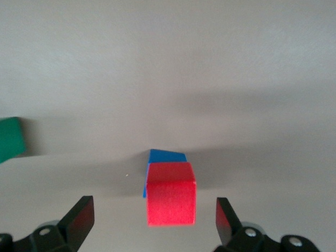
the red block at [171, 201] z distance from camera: 8.0 in
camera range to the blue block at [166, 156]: 10.9 in
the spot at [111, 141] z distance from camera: 11.3 in
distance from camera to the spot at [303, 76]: 10.6 in
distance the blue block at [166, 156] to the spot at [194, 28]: 6.6 in
